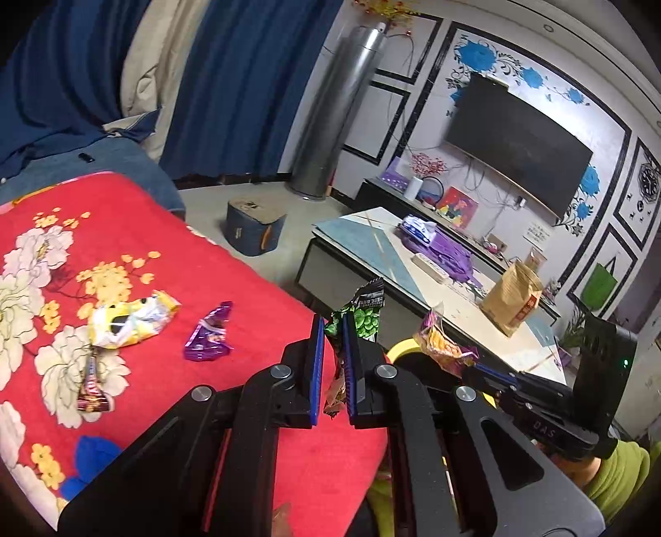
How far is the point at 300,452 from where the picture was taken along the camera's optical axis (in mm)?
176

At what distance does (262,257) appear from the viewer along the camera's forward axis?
138.4 centimetres

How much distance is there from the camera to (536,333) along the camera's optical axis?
0.919 metres

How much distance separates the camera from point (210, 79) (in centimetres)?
123.3

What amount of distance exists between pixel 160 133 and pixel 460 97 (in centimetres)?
236.7

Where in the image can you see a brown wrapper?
(93, 395)

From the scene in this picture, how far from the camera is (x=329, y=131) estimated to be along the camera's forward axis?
6.817ft

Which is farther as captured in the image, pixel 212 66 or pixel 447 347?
pixel 212 66

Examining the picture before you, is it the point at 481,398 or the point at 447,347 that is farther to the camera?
the point at 447,347

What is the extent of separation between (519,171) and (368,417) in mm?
2260

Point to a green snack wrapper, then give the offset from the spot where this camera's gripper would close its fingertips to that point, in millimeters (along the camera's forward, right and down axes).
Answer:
[366,316], offset (5, 20, -6)

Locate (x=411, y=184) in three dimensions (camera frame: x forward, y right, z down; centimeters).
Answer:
(193.4, 66.0, -63.6)

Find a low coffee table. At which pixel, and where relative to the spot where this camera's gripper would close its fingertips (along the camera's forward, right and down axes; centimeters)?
(372, 236), offset (92.1, 17.7, -14.7)

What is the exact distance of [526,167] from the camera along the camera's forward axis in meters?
1.493

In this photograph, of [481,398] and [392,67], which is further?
[392,67]

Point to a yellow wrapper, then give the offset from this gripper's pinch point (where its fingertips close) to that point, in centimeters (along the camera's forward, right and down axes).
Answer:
(132,318), offset (6.2, -19.6, 2.1)

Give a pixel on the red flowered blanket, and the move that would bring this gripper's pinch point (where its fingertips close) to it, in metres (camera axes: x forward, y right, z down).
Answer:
(248, 298), offset (0.178, -0.103, 0.009)

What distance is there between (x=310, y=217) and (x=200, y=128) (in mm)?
1122

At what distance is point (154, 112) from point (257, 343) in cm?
148.3

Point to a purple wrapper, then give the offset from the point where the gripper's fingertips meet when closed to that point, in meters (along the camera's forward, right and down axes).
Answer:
[211,335], offset (0.103, -0.122, 0.039)

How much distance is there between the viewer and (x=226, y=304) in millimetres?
267

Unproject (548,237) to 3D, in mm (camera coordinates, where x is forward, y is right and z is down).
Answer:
(1573, 1869, -216)

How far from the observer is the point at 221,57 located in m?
1.155
